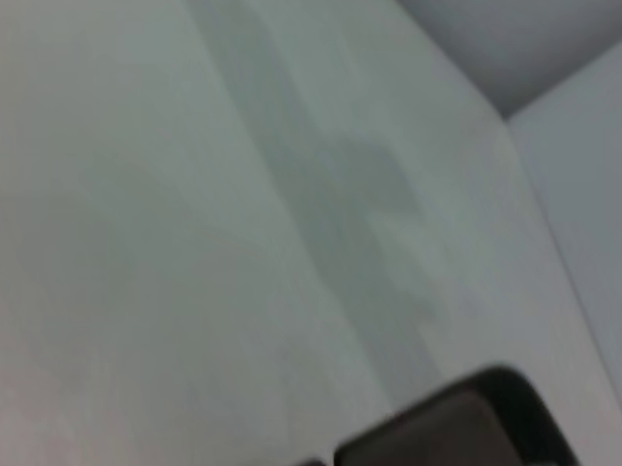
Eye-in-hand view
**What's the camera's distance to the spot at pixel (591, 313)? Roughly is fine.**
Roughly 0.58 metres

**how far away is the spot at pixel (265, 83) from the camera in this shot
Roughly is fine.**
Roughly 0.37 metres

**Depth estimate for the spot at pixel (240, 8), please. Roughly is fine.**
Roughly 0.39 metres

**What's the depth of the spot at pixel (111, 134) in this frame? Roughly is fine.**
Roughly 0.25 metres

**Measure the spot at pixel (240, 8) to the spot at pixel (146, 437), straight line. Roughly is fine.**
Roughly 0.23 metres

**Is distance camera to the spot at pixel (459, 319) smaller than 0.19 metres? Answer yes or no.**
No

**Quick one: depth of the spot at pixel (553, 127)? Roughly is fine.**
Roughly 0.66 metres

